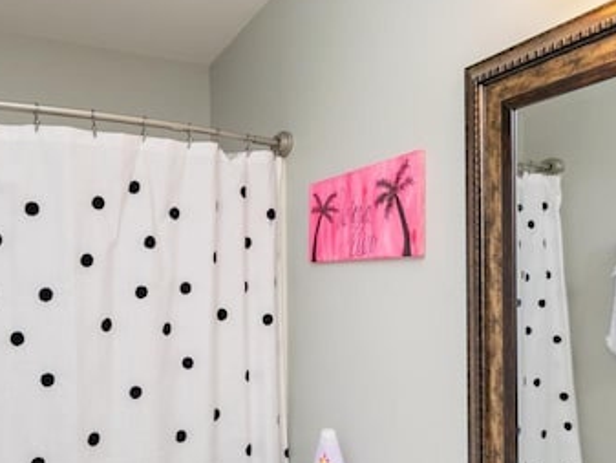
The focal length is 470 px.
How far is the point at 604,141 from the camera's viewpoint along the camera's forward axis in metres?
0.86

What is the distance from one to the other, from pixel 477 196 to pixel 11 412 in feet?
4.26

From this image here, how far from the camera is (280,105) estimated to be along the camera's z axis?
5.77 feet

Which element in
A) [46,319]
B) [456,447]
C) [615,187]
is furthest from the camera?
[46,319]

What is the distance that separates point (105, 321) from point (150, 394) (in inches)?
10.7

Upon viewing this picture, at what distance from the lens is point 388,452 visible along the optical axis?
1.19 meters

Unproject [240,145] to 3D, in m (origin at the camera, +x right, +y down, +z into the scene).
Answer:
(-0.31, -0.37, 2.08)

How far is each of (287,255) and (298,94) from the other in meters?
0.55

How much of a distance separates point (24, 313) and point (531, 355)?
48.8 inches

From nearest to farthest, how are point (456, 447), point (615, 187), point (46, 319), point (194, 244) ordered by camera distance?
point (615, 187)
point (456, 447)
point (46, 319)
point (194, 244)

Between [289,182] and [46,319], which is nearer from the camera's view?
[46,319]

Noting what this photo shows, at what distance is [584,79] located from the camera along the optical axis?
87cm

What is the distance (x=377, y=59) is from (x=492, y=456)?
98 centimetres

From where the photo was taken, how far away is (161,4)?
1.87m

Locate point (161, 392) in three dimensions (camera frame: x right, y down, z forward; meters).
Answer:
(-0.47, 0.51, 1.40)

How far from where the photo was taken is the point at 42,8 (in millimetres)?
1822

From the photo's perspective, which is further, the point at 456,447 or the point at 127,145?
the point at 127,145

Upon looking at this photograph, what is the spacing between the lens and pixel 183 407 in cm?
144

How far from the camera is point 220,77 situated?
2337 mm

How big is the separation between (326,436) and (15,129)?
1228mm

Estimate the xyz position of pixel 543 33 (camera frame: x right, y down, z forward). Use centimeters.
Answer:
(40, -34, 94)

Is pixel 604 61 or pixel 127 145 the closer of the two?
pixel 604 61

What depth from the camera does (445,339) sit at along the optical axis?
1.08 meters
